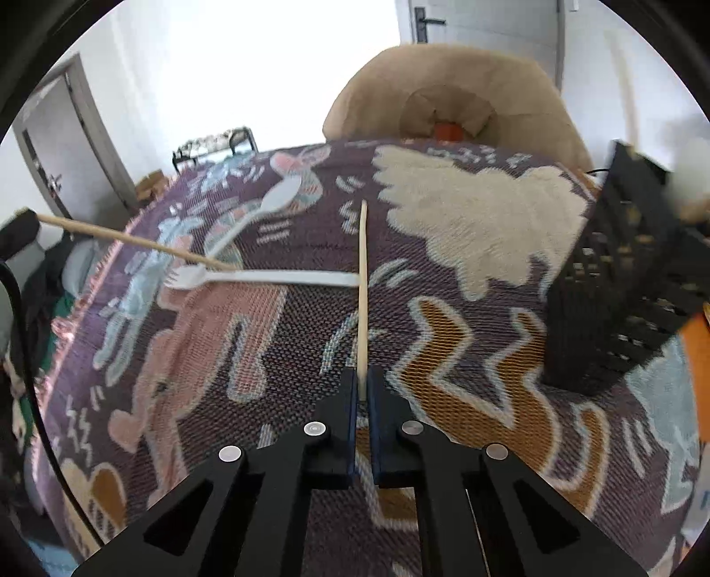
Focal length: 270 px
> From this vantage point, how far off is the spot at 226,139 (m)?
1.323 m or so.
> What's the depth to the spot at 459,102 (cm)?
Approximately 41.0 cm.
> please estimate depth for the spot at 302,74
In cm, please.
I'd estimate 111.5 cm.
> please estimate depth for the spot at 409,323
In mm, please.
Somewhere near 167 mm.
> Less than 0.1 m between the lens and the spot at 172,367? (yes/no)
no
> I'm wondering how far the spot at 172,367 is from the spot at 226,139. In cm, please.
My estimate is 172.6 cm.
